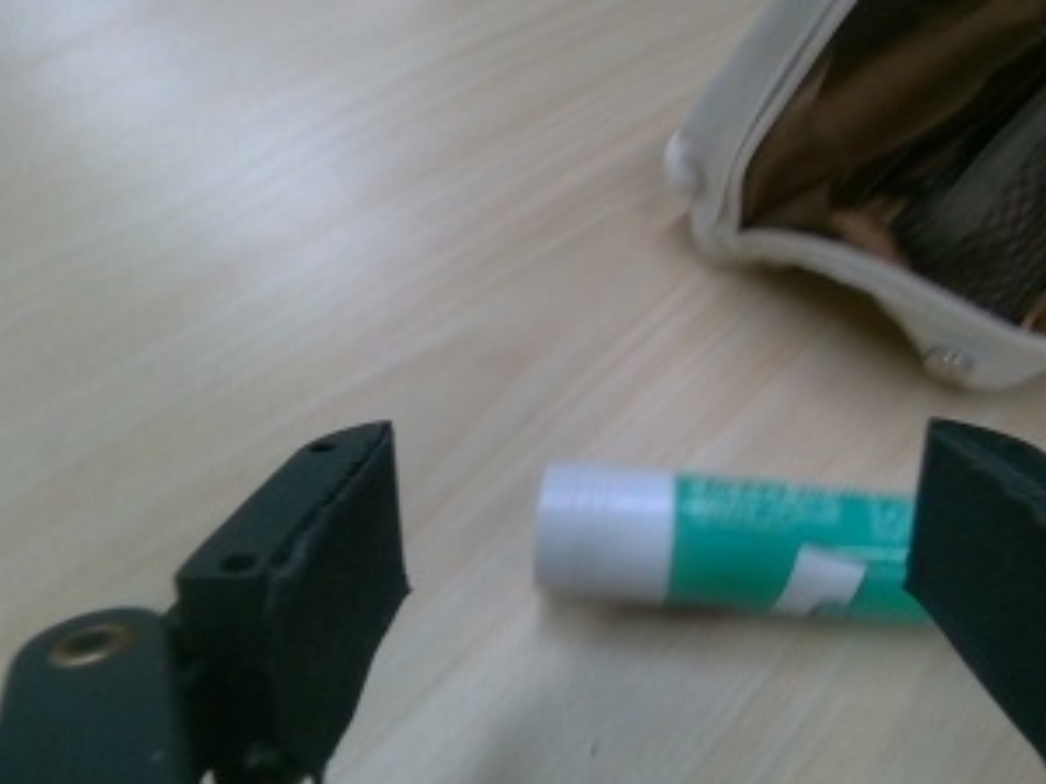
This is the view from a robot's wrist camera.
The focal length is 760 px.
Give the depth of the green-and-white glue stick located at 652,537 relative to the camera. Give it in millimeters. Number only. 143
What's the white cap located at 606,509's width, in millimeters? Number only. 26
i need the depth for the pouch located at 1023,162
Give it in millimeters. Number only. 179
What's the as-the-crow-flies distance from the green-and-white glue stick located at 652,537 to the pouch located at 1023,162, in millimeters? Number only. 129
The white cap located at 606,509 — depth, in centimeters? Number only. 14.5
